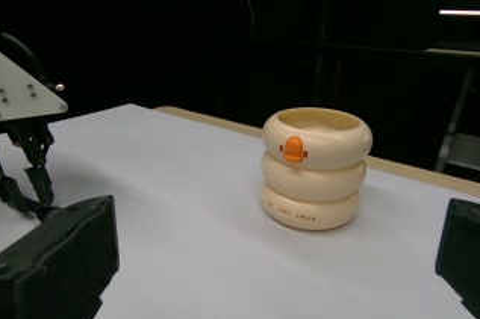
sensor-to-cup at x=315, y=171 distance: 285 millimetres
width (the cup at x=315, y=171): 95 millimetres
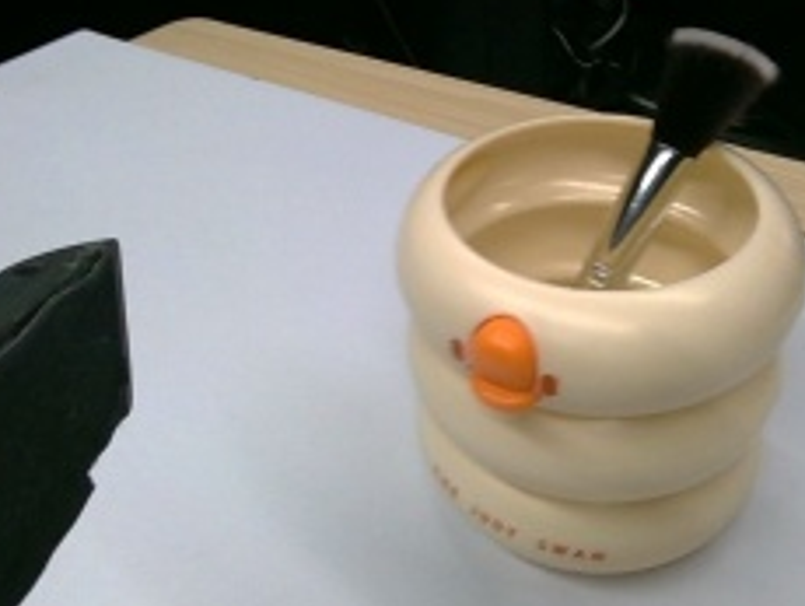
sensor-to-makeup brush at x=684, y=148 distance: 198 millimetres
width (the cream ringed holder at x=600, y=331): 95 millimetres
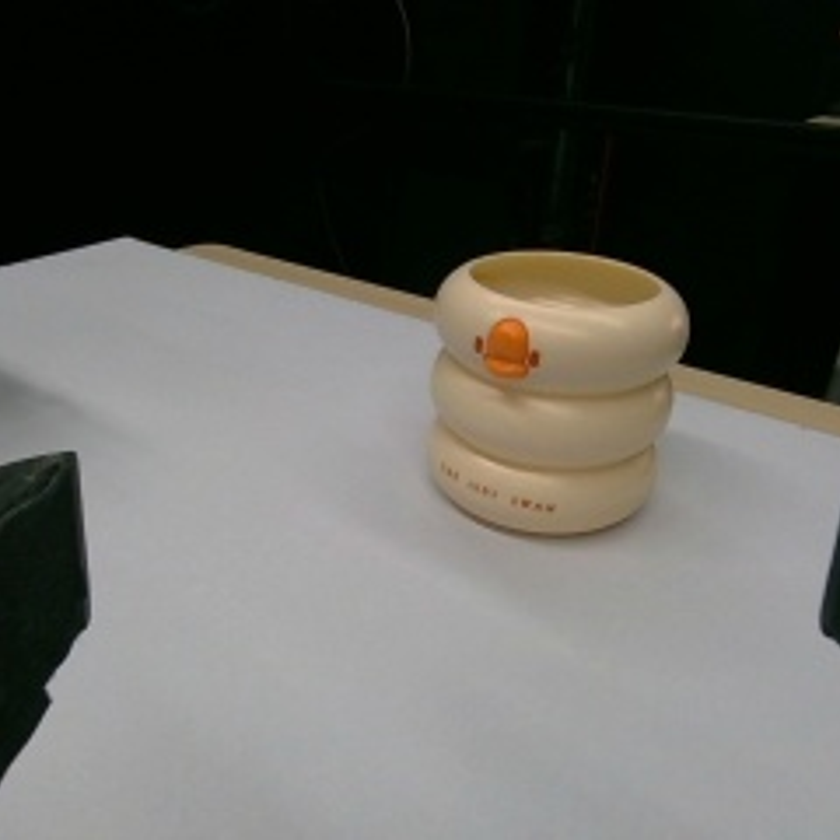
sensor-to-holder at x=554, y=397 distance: 285 millimetres
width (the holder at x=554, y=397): 94 millimetres
